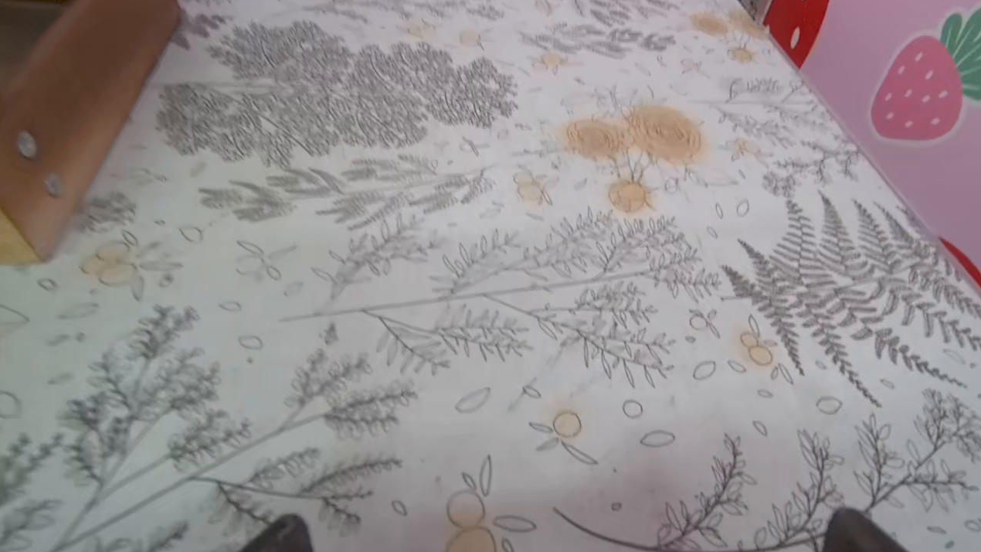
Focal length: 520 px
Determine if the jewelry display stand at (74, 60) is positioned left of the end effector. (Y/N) Y
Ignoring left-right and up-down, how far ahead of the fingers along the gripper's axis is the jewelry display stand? about 122 mm
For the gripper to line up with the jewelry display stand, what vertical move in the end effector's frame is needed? up by 62 mm
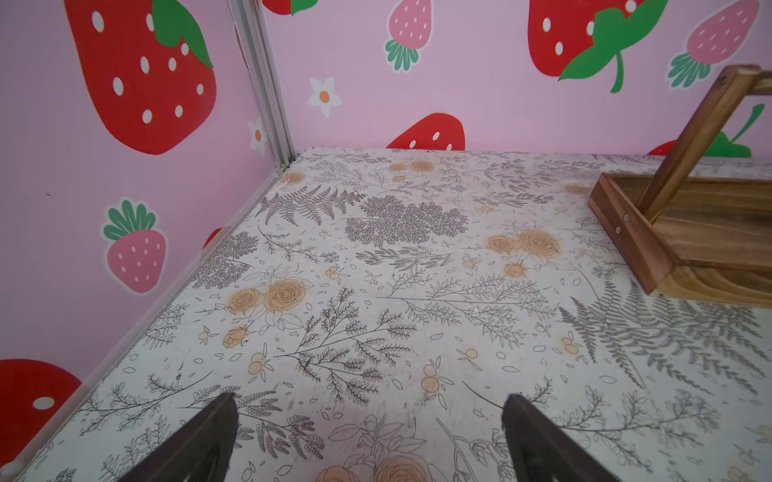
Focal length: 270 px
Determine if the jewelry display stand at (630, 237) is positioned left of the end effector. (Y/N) N
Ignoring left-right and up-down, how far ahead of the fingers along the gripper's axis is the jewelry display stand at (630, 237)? about 172 mm
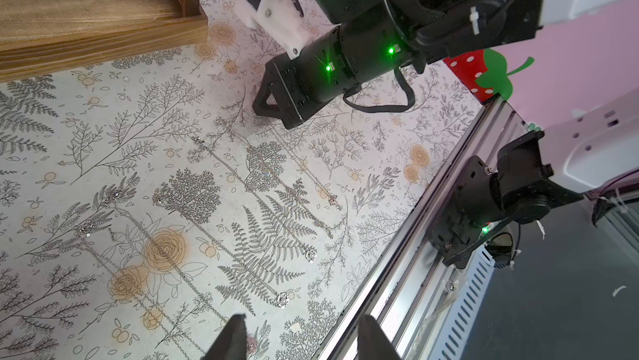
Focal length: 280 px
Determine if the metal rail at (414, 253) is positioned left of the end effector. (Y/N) N
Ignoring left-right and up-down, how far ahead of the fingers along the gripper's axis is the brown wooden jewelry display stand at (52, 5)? about 305 mm
